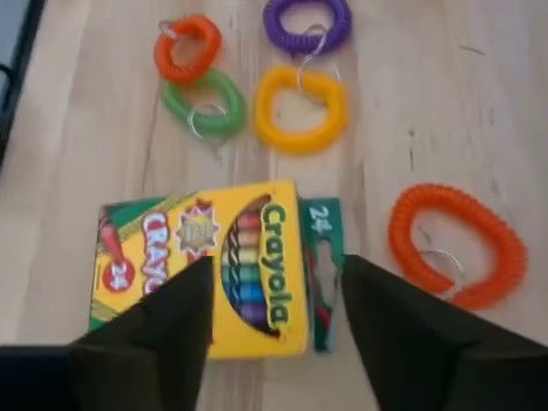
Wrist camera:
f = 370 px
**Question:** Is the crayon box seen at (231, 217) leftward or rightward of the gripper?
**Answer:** left

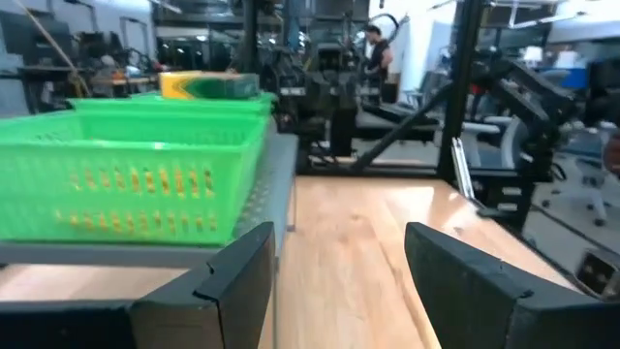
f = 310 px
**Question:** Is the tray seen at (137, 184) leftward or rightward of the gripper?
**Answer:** left

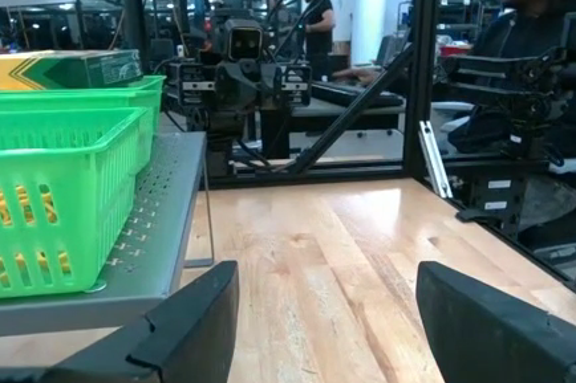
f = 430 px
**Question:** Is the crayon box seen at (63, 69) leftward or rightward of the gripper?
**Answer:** left

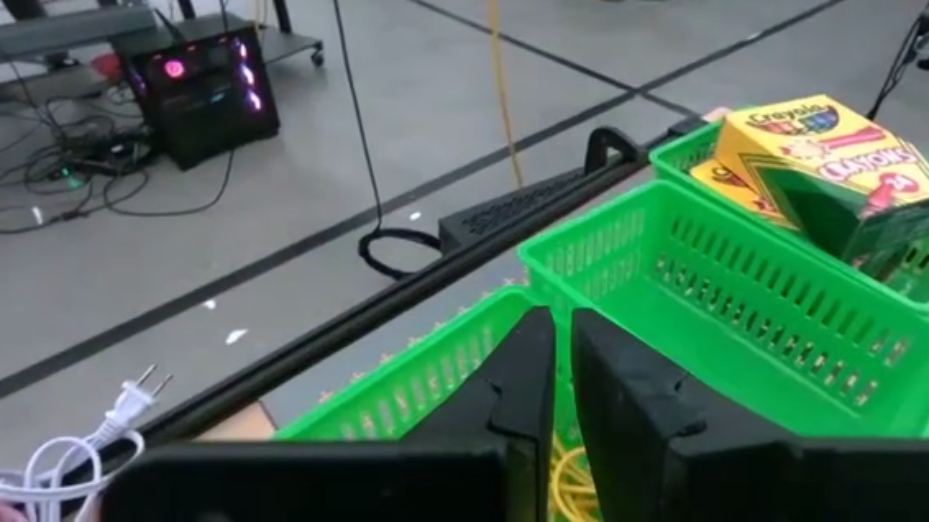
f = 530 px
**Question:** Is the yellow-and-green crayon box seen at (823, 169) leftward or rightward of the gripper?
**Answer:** right

